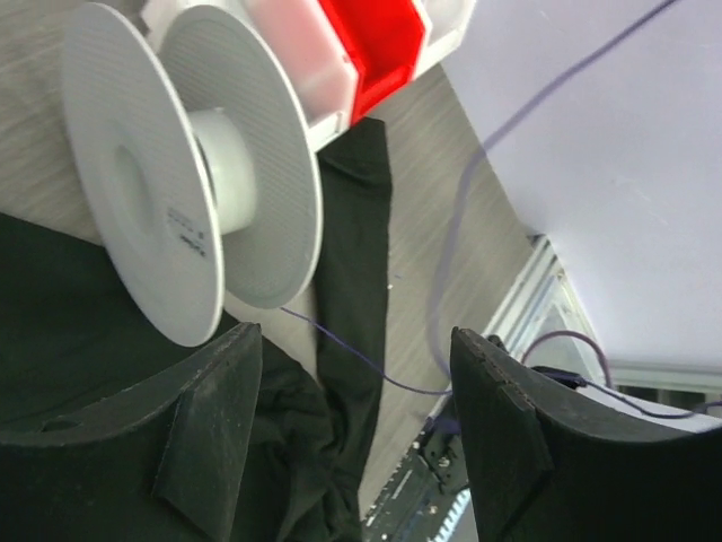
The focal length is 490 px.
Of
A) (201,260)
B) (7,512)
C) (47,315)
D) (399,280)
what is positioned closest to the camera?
(7,512)

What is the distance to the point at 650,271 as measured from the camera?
70.9 centimetres

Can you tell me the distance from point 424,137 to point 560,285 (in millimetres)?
360

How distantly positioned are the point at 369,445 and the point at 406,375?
0.11 metres

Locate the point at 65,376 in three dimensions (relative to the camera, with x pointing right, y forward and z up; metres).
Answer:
(-0.200, 0.327, -0.071)

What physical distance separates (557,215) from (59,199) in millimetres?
647

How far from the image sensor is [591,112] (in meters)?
0.61

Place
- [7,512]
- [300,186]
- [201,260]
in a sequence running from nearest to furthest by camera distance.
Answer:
[7,512], [201,260], [300,186]

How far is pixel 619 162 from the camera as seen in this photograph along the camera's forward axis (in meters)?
0.63

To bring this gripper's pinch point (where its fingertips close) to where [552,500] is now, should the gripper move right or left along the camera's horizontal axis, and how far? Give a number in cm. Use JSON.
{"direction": "right", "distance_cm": 2.9}

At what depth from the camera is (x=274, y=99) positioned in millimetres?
262

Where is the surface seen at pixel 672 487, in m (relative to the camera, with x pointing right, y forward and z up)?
(0.031, 0.047, -0.021)

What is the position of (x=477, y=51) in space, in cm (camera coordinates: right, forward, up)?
(15.4, 64.2, 28.9)

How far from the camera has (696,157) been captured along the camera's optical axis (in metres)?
0.58

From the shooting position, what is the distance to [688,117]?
21.83 inches

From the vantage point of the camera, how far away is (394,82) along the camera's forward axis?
0.53 meters

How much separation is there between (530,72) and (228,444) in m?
0.64

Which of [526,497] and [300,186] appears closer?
[526,497]

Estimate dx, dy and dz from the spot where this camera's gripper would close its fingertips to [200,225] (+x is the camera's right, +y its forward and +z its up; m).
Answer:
(-0.074, 0.083, 0.041)

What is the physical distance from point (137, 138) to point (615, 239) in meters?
0.67

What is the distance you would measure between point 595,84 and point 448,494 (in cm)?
52.7

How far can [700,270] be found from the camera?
66.3 centimetres

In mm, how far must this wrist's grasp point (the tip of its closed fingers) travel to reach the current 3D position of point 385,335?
381

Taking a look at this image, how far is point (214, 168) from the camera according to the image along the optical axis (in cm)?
28.5

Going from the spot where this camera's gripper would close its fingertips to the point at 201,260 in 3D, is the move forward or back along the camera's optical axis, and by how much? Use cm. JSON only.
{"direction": "forward", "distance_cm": 9.5}

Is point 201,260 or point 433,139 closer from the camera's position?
point 201,260

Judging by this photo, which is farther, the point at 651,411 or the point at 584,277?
the point at 584,277
